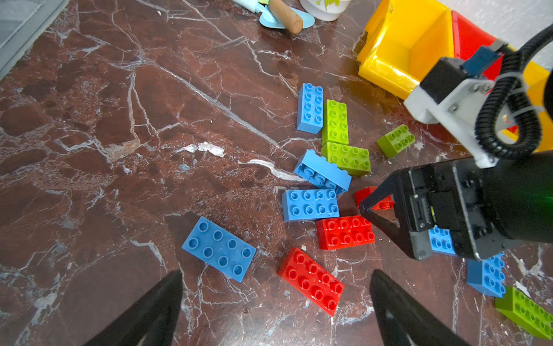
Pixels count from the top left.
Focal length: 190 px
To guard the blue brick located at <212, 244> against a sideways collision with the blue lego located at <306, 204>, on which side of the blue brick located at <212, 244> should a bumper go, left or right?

Right

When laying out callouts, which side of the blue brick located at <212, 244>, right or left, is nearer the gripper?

Right

